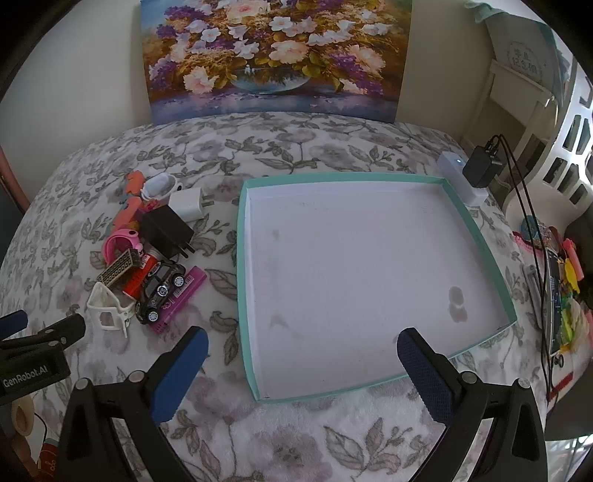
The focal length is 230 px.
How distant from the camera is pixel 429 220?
267 mm

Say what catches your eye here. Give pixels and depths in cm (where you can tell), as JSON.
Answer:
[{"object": "flower painting", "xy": [276, 56]}, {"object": "shallow teal-rimmed tray", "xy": [243, 260], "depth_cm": 20.1}, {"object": "floral blanket", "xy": [297, 156], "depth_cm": 32.6}]

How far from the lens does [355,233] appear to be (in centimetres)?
25.0

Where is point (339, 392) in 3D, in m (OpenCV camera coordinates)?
(0.033, 0.110, 0.165)

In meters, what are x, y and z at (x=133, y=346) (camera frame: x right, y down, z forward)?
(-0.171, 0.087, 0.176)

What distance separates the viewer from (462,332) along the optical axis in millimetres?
192

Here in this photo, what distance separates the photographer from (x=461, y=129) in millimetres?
444

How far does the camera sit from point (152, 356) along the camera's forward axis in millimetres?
173

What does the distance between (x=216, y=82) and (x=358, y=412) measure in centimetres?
60.1

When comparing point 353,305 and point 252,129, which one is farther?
point 252,129

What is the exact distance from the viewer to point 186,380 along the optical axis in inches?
3.00

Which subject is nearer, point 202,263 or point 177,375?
point 177,375

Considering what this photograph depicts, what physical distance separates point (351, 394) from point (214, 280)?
169 millimetres

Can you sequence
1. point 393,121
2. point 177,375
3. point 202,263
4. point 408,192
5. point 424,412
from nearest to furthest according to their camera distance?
1. point 177,375
2. point 424,412
3. point 202,263
4. point 408,192
5. point 393,121

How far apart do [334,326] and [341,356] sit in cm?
2.8

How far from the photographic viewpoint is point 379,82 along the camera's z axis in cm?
34.6

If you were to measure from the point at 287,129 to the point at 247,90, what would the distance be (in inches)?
6.03

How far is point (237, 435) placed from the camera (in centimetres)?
14.4
